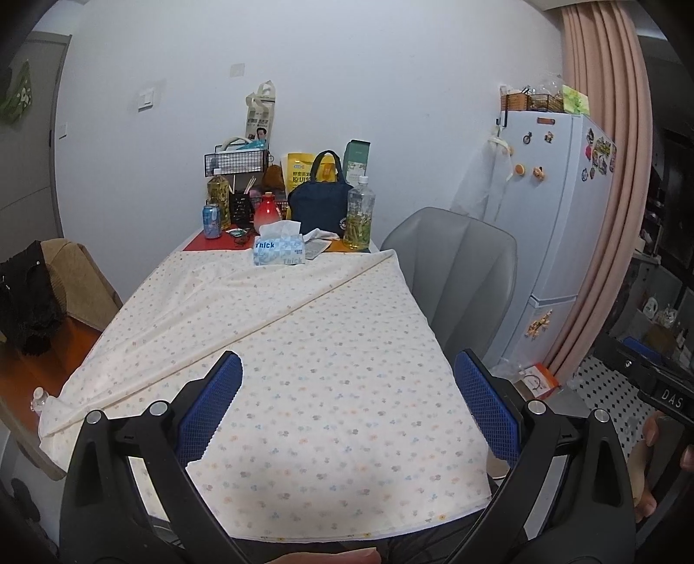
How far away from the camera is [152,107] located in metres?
0.821

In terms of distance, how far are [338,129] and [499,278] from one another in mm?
896

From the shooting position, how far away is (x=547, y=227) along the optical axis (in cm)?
90.6

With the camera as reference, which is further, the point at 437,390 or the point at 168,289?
the point at 168,289

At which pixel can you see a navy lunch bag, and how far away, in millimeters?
(319, 201), 859 millimeters

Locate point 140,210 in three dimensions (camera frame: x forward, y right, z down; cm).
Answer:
(104.2, -107.0, -35.0)

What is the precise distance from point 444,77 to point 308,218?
100.3cm

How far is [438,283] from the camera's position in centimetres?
86.6

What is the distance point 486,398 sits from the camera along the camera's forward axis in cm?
7.8

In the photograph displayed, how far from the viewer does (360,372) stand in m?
0.405

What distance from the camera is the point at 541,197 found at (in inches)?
36.01

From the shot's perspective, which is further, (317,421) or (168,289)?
(168,289)

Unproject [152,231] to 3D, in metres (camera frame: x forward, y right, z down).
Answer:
(1.104, -1.016, -0.242)

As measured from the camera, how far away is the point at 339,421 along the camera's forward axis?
12.60 inches

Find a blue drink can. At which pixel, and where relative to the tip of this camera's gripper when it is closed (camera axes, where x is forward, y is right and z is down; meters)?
[212,221], offset (0.680, -0.455, -0.226)

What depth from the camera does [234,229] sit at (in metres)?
0.941

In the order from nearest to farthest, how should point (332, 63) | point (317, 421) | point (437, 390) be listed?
point (317, 421) → point (437, 390) → point (332, 63)

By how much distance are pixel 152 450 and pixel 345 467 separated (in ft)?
0.931

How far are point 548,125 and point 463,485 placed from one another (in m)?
1.312

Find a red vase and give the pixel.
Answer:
(267, 212)
